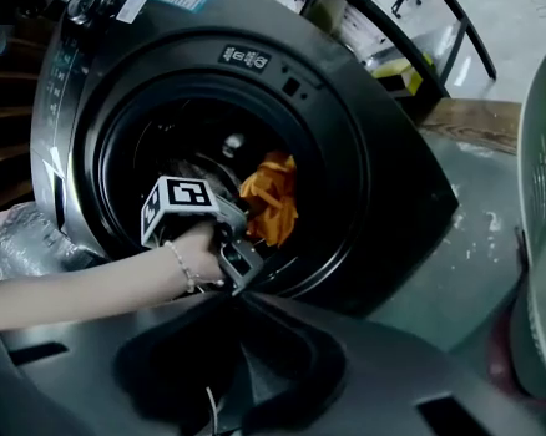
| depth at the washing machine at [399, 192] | 28 centimeters |
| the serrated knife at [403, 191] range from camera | not found |
